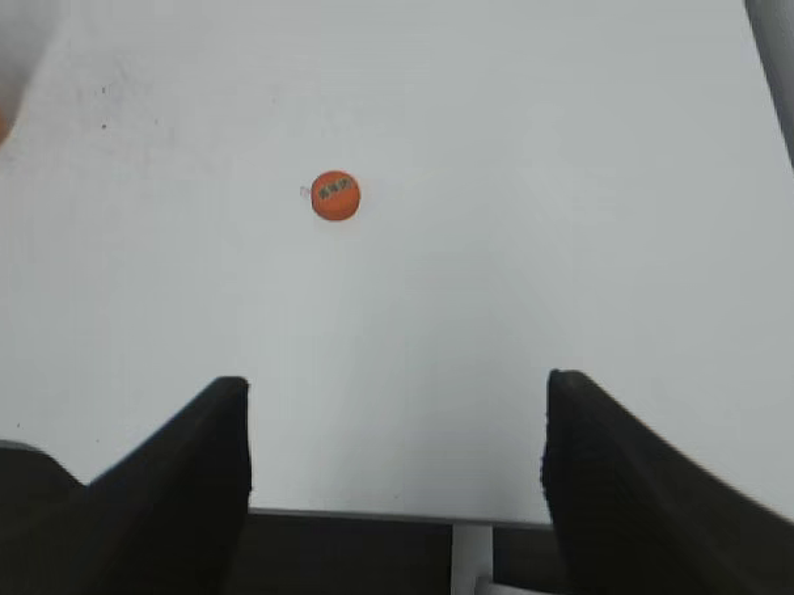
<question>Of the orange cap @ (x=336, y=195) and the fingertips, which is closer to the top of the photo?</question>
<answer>the orange cap @ (x=336, y=195)</answer>
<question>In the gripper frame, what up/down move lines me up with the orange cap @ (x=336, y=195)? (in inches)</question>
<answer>down by 1.2 in</answer>
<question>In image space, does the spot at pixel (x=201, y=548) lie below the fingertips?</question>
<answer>yes</answer>
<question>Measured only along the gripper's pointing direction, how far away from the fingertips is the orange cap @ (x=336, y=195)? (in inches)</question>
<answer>roughly 10.4 in</answer>
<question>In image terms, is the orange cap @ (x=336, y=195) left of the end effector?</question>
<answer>yes</answer>
